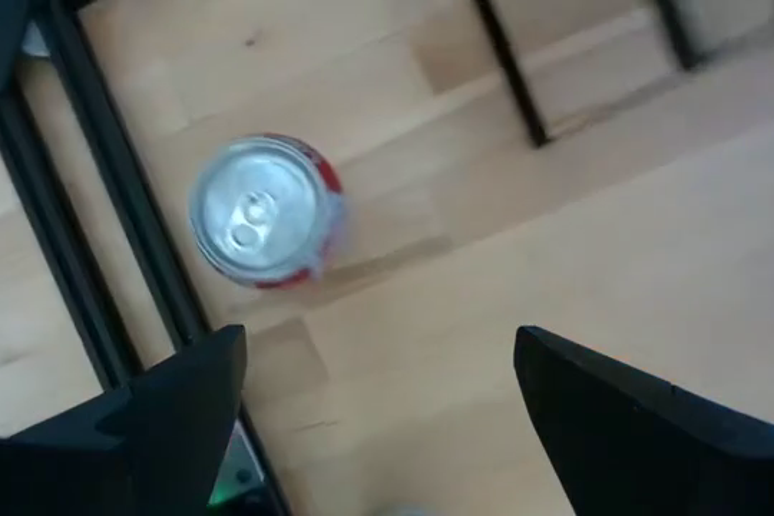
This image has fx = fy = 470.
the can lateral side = Left.
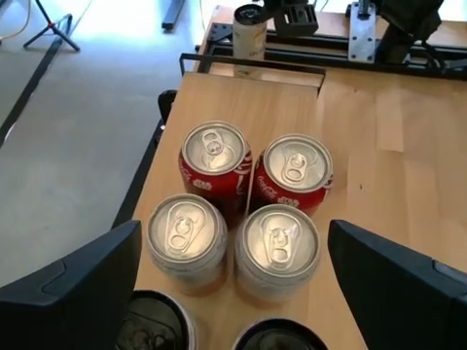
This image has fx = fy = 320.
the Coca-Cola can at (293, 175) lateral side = Right.
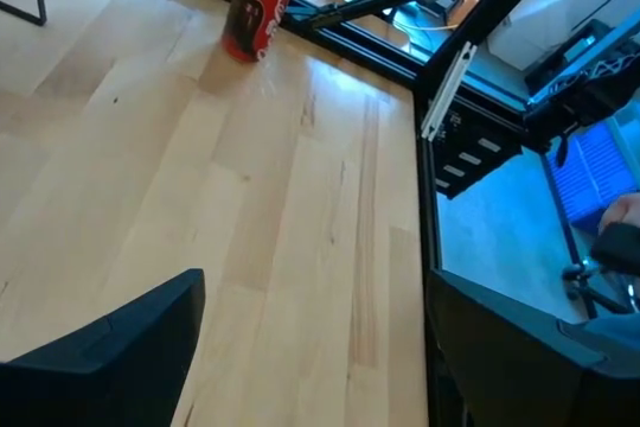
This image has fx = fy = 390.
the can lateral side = Left.
